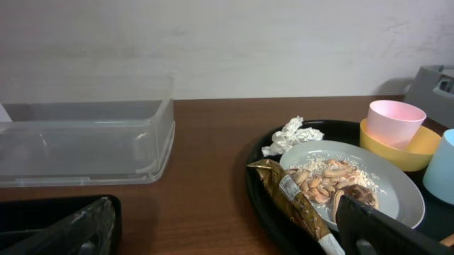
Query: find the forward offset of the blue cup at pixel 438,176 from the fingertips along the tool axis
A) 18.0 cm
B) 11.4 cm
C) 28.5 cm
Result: A)
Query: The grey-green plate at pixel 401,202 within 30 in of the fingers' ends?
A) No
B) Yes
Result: B)
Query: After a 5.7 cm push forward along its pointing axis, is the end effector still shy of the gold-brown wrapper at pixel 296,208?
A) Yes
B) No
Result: A)
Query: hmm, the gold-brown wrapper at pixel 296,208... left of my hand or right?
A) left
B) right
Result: B)
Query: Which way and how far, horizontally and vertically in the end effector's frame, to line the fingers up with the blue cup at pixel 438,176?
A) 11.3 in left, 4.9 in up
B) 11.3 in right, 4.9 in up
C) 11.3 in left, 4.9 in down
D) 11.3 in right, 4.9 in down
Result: D)
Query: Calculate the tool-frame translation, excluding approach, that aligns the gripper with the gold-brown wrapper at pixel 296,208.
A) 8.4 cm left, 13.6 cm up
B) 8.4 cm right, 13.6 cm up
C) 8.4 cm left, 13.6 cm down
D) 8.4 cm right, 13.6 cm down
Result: D)
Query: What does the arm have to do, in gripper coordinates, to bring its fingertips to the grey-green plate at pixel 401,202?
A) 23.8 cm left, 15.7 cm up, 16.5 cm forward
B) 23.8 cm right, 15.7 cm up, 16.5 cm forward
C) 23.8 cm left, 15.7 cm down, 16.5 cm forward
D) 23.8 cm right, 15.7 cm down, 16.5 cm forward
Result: D)
